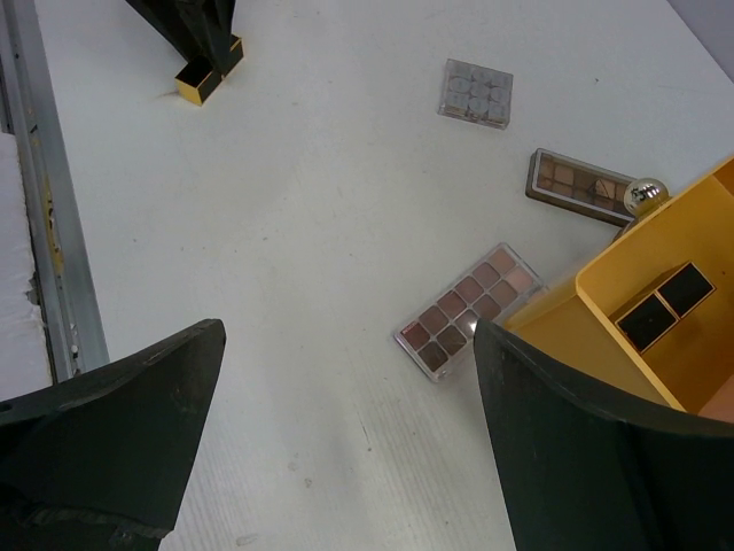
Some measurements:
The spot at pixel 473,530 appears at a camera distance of 31.1 cm.
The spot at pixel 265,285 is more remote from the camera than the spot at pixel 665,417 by 28.3 cm.
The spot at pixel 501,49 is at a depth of 48.6 cm.
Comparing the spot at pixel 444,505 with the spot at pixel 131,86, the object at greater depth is the spot at pixel 131,86.
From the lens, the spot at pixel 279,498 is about 30.4 cm away.
